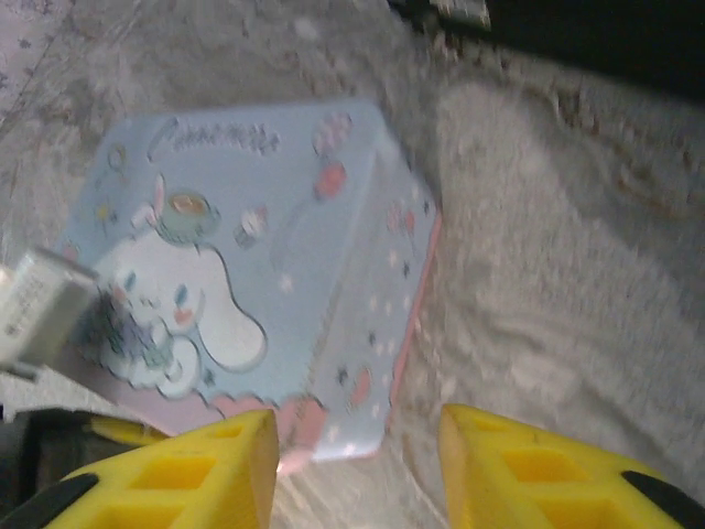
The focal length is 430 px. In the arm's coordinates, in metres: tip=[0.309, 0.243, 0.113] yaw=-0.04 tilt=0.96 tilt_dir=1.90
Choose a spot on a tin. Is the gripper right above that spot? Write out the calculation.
Tin: at (253, 254)
Spot straight below the gripper: (467, 441)
Gap right in the picture ≈ -0.048 m
Gap up in the picture ≈ 0.060 m
Picture right, in the arm's axes = (cos(yaw), sin(yaw)) = (cos(-0.04), sin(-0.04)) = (0.999, -0.040)
Picture up, in the arm's axes = (-sin(yaw), cos(yaw)) = (0.040, 0.999)
Move = gap right × picture right + gap up × picture up = -0.048 × (0.999, -0.040) + 0.060 × (0.040, 0.999) = (-0.046, 0.062) m
Target = tip + move = (0.309, 0.243) + (-0.046, 0.062) = (0.263, 0.305) m
Length of the move = √((-0.046)² + 0.062²) = 0.077 m
Lined up (within 0.02 m)? 0.077 ≥ 0.02, so no
